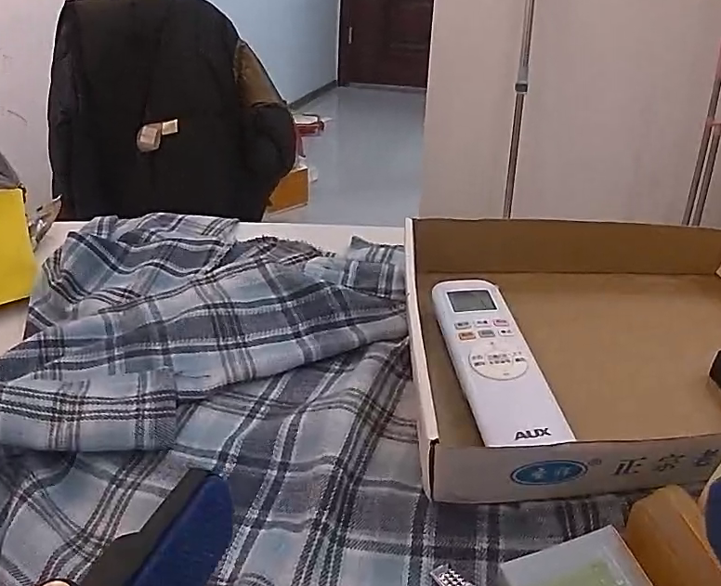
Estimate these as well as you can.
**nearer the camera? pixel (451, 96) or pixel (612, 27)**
pixel (612, 27)

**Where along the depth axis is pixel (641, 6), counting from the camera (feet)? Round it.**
4ft

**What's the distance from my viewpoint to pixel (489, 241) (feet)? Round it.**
1ft

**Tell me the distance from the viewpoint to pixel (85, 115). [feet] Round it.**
4ft

